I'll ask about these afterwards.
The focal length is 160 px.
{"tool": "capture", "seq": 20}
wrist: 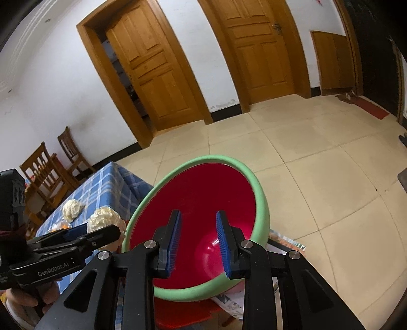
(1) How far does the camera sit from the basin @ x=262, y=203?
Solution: 0.18 m
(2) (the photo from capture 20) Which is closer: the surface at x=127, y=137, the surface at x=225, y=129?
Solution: the surface at x=225, y=129
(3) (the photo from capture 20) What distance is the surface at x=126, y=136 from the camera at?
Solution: 1.86 m
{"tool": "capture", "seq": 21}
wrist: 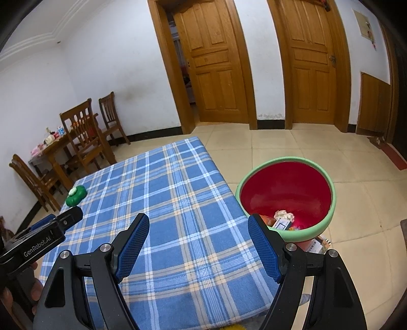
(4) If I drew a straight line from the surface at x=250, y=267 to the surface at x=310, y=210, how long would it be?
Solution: 0.34 m
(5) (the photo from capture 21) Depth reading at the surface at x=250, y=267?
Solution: 0.18 m
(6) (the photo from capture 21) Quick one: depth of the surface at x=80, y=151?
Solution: 1.19 m
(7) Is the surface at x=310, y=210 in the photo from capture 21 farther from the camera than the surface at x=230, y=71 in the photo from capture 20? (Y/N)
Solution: N
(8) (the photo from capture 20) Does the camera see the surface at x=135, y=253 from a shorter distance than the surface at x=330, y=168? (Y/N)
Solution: Y
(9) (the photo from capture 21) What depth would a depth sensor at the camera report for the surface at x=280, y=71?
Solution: 1.27 m
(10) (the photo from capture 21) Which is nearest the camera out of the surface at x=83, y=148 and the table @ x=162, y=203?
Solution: the table @ x=162, y=203
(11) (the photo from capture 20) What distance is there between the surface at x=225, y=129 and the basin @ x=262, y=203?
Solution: 1.42 m
